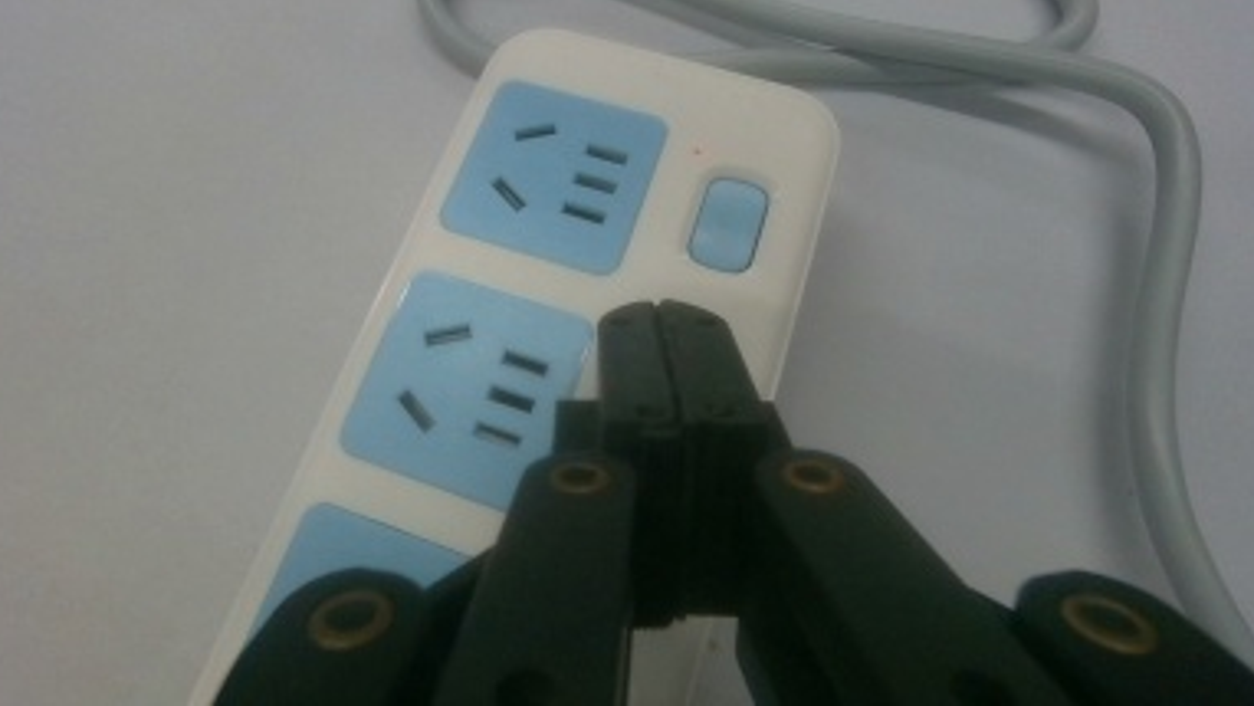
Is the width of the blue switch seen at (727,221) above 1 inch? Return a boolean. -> false
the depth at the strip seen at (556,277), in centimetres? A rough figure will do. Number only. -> 12
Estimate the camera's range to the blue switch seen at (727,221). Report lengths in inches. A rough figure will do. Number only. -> 5
